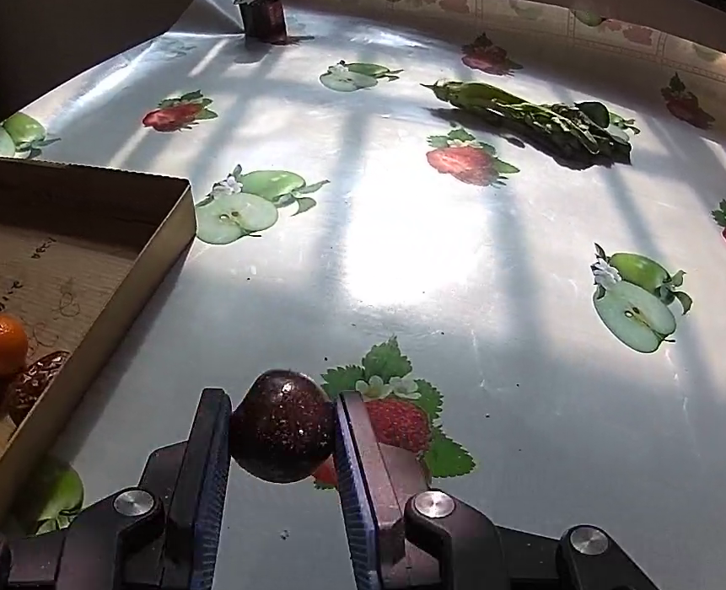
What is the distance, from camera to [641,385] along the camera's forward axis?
24.8 cm

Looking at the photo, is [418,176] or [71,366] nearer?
[71,366]

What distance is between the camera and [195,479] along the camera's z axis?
82mm

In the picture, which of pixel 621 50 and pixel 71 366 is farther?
pixel 621 50

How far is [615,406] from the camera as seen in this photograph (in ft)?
0.780

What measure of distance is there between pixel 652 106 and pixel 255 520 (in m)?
0.602

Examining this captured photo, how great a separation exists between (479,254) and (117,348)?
21.5 centimetres

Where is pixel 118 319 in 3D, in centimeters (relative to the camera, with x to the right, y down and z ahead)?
(-12.1, 1.3, 23.7)

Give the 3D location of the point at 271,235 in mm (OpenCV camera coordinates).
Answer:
(-57, -37, 316)

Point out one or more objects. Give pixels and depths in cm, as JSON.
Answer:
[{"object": "small dark jar", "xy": [263, 8], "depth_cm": 58.0}, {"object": "table", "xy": [453, 244], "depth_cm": 31.8}]

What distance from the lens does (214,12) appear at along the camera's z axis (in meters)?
0.615

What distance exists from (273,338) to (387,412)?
0.070 meters

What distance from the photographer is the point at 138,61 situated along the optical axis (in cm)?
52.7

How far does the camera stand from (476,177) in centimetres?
37.6

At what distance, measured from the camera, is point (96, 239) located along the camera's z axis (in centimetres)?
30.1

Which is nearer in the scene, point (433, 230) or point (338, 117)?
point (433, 230)

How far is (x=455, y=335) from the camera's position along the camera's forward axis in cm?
26.7

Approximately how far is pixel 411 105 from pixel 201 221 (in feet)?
0.796
